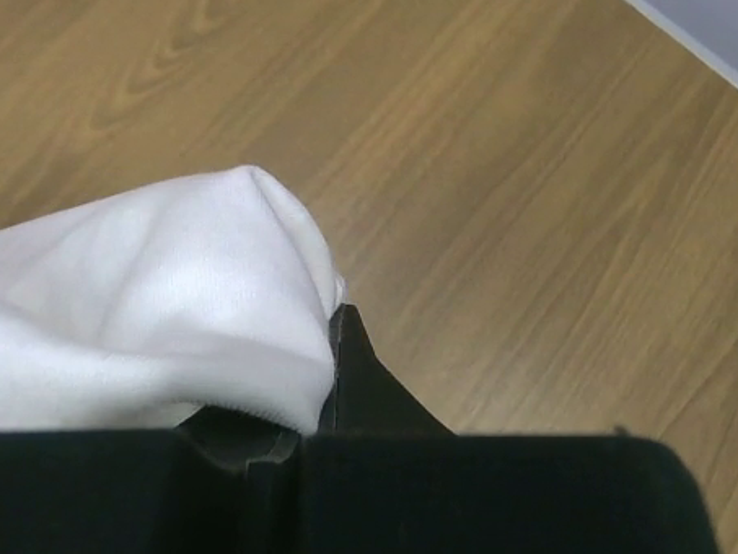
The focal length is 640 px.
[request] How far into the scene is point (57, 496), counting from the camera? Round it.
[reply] 3 centimetres
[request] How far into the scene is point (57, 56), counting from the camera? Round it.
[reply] 28 centimetres
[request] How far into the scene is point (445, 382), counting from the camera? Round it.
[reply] 28 centimetres
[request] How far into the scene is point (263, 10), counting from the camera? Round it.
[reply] 29 centimetres
